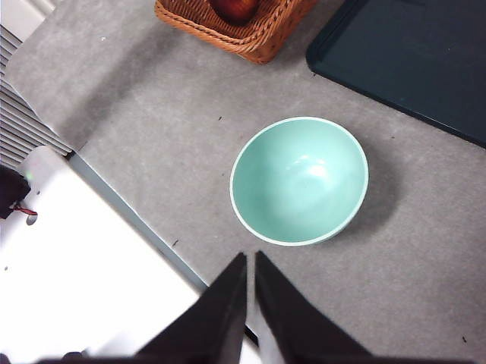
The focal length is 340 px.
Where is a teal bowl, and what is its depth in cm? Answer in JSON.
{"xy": [299, 180], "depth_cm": 35.0}
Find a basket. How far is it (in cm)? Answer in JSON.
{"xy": [257, 41], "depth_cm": 36.3}
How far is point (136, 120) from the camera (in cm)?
46.6
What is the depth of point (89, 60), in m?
0.557
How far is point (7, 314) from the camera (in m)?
0.417
